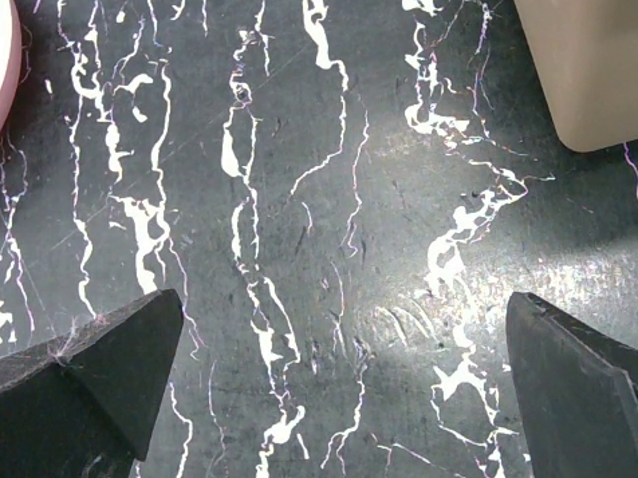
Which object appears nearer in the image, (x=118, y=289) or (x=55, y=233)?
(x=118, y=289)

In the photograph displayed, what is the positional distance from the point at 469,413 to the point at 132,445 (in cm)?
16.1

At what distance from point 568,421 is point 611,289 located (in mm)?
156

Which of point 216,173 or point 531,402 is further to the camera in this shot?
point 216,173

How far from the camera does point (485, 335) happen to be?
9.74 inches

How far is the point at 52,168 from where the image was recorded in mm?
344

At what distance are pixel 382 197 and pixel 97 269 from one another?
15.8 centimetres

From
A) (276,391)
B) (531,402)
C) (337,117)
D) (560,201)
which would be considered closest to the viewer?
(531,402)

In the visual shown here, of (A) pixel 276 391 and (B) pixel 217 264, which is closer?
(A) pixel 276 391

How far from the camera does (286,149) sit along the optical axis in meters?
0.298

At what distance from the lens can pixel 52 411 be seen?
0.305 ft

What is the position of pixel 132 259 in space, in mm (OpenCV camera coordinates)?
(-97, 10, 313)

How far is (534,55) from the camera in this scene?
0.249m

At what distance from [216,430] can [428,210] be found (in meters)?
0.143

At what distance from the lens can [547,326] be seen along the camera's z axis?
0.112m

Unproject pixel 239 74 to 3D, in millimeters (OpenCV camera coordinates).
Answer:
(-43, -89, 318)

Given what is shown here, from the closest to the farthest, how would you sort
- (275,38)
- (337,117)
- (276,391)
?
1. (276,391)
2. (337,117)
3. (275,38)

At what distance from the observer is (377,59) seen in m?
0.293

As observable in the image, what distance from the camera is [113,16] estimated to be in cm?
35.5

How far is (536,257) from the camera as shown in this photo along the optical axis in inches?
9.74

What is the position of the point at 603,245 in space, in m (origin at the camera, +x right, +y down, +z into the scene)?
(0.122, 0.003, 0.239)

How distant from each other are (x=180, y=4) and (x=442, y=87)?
165 mm

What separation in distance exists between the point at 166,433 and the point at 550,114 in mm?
235
